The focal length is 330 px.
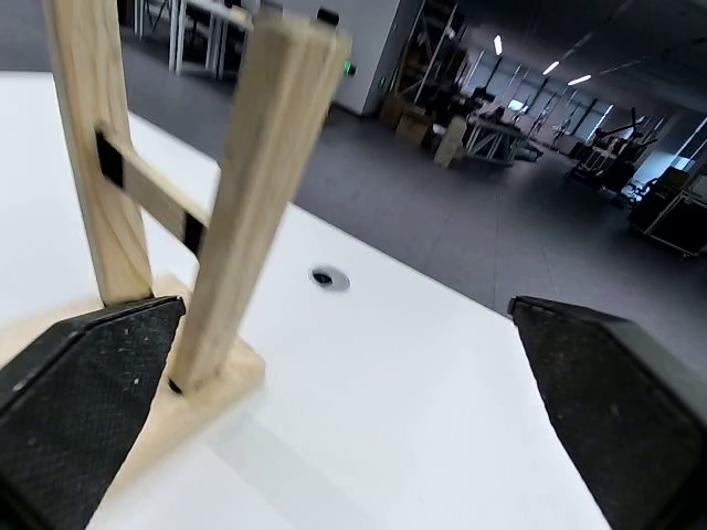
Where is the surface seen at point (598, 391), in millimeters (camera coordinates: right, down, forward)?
(50, 21, 67)

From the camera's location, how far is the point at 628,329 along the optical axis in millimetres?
65

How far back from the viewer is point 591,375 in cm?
6.9

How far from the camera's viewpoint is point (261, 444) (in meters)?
0.239

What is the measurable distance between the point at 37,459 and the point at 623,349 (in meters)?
0.110

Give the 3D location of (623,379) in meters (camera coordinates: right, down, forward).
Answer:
(0.050, 0.017, 0.061)

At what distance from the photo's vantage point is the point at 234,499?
0.207m

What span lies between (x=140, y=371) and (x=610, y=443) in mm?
103

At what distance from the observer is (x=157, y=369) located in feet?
0.287

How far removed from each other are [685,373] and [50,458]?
117mm

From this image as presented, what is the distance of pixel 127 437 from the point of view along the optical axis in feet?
0.266

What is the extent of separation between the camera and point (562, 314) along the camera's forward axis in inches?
3.06

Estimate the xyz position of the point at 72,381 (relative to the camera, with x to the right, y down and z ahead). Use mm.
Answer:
(-54, 18, 65)

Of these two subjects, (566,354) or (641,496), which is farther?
(566,354)

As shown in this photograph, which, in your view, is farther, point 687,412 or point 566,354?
point 566,354

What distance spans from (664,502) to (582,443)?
0.061 feet

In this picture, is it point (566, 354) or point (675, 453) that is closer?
point (675, 453)

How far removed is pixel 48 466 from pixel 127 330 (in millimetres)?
29

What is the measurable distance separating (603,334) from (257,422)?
0.781 ft

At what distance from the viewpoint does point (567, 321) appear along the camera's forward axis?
76 millimetres

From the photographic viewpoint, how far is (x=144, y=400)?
8.5 cm
